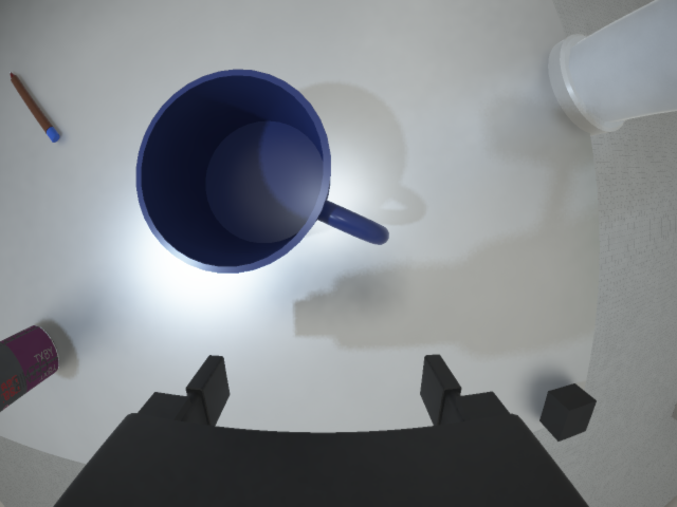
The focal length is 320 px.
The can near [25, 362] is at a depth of 17.4 centimetres.
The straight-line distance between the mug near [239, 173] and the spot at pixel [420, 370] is 19.4 centimetres.
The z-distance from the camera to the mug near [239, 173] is 20.1 centimetres.
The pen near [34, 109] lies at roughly 17.8 centimetres from the camera.
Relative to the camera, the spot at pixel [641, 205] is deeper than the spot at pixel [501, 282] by 85.3 centimetres.
